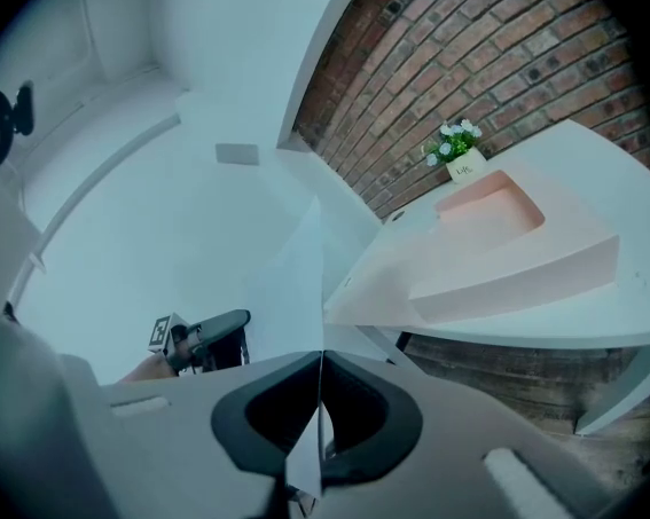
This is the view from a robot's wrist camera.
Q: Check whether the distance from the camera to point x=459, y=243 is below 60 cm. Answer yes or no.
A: yes
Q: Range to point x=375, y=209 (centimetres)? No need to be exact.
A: 87 cm
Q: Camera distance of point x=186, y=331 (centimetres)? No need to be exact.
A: 21 cm
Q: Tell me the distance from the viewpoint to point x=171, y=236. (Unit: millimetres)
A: 639 mm
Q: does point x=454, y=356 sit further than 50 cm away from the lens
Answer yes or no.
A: yes
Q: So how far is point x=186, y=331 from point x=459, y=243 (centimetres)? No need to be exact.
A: 49 cm
